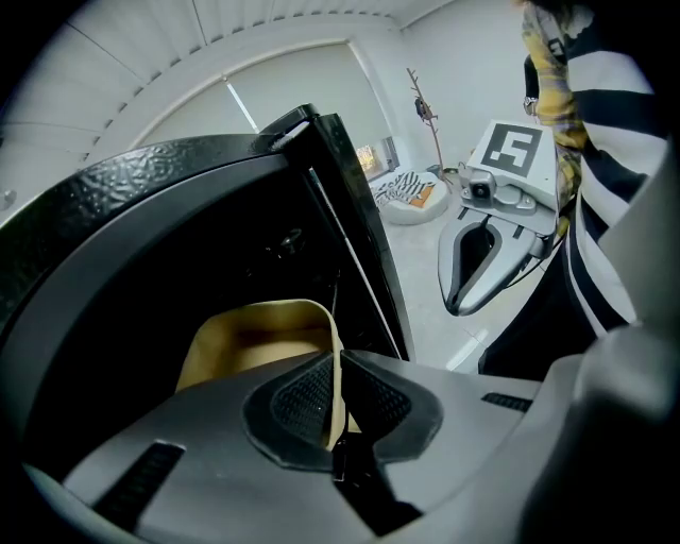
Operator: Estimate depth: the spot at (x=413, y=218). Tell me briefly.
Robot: Measured from the camera, the spot at (x=413, y=218) is 146.6 cm away.
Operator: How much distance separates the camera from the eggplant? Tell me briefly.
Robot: This photo doesn't show any eggplant.
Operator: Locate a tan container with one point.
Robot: (x=265, y=340)
